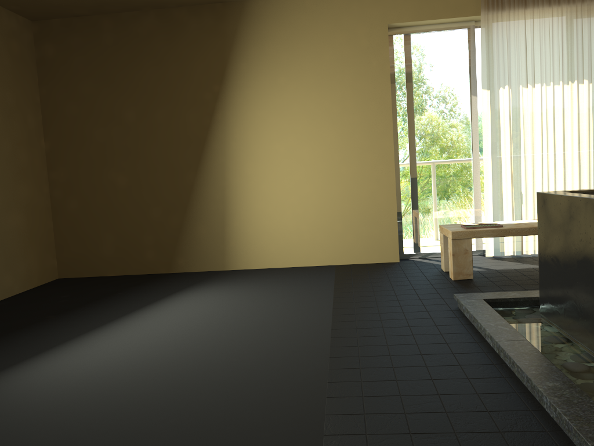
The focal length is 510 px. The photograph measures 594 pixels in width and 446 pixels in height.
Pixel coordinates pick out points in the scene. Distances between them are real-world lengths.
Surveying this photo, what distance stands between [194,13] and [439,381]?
426cm

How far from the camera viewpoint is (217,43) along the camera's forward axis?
5098mm

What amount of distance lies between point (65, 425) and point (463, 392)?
5.32 feet

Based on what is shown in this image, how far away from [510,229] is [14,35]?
15.9ft

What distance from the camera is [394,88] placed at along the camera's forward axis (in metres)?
5.14

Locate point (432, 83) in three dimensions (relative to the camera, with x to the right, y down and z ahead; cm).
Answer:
(135, -131, 511)

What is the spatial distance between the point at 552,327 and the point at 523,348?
1.94 feet

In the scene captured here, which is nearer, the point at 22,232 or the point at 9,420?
the point at 9,420

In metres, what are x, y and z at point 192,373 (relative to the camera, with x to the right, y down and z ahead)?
(-0.51, 0.78, 2.53)

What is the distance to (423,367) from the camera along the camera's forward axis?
94.7 inches

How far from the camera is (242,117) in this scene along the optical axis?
514cm

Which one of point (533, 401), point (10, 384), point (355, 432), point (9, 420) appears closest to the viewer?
point (355, 432)

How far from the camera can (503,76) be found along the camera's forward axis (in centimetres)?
485

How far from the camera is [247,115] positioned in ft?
16.8

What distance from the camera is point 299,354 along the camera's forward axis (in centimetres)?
269

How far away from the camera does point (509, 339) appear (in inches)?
97.7

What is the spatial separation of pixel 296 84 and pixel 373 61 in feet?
2.54

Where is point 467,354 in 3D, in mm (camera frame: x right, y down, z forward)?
(840, 687, 2538)

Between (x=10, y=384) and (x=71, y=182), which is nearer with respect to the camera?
(x=10, y=384)

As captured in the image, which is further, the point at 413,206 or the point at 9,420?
the point at 413,206

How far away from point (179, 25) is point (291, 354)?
12.3 ft

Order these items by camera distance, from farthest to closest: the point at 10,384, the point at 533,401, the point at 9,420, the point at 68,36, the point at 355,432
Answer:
the point at 68,36 → the point at 10,384 → the point at 9,420 → the point at 533,401 → the point at 355,432

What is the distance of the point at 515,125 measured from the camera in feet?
16.0
